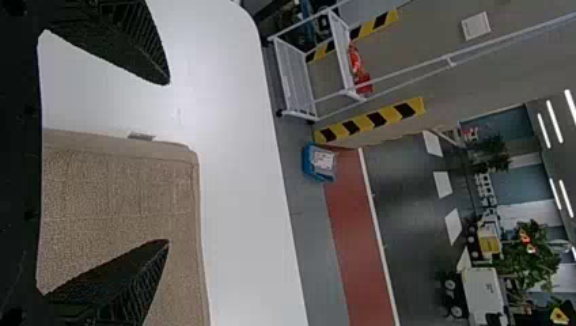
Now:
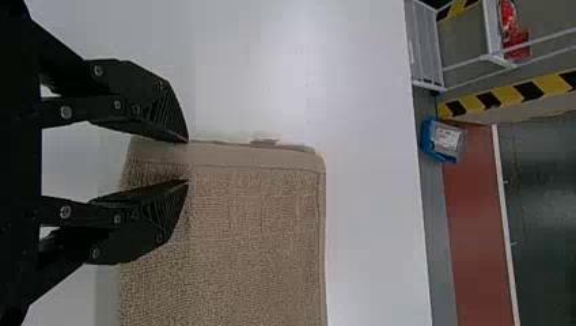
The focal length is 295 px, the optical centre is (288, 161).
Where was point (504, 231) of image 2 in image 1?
[377, 237]
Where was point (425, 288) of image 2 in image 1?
[295, 263]
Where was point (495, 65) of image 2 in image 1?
[350, 99]
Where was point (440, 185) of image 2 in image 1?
[323, 202]
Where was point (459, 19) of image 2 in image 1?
[323, 62]
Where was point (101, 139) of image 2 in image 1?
out of view
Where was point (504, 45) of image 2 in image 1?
[355, 83]
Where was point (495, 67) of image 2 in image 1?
[350, 100]
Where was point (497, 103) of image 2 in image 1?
[357, 130]
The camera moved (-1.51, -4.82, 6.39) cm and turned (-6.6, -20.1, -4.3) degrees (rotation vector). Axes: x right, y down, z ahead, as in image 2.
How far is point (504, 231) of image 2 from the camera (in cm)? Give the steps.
Same point in image 1: (377, 237)
Lens distortion: small
Without the rotation = (377, 237) rotated by (6.6, 20.1, 4.3) degrees = (498, 224)
Disparity in y = 224 - 231 = -7 px, too small to triangulate
Estimated depth ≈ 238.4 cm
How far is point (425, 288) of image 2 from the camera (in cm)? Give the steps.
Same point in image 1: (295, 263)
Lens distortion: small
Without the rotation = (295, 263) rotated by (6.6, 20.1, 4.3) degrees = (395, 236)
Disparity in y = 236 - 288 = -52 px
Pixels from centre = 236 - 161 = 75 px
Depth = (focal length * move down - pixels from centre * move ahead) / disparity = (295 * (-4.82) - 75 * 6.39) / (-52) = (-1421.9 - 479.25) / (-52) = -1901.15 / (-52) = 36.6 cm
